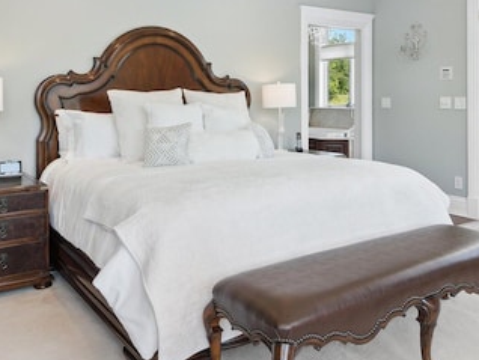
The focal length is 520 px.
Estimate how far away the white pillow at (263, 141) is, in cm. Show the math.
Endpoints: (256, 122), (269, 157)
Actual size ~ 28.9 cm
Apparent size = sqrt((269 - 256)**2 + (157 - 122)**2) = 37 px
Distance = focal length * actual size / apparent size = 520 * 28.9 / 37 = 406.2 cm
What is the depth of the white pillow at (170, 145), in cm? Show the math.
Endpoints: (144, 145), (189, 145)
Actual size ~ 29.6 cm
Apparent size = 189 - 144 = 45 px
Distance = focal length * actual size / apparent size = 520 * 29.6 / 45 = 342.0 cm
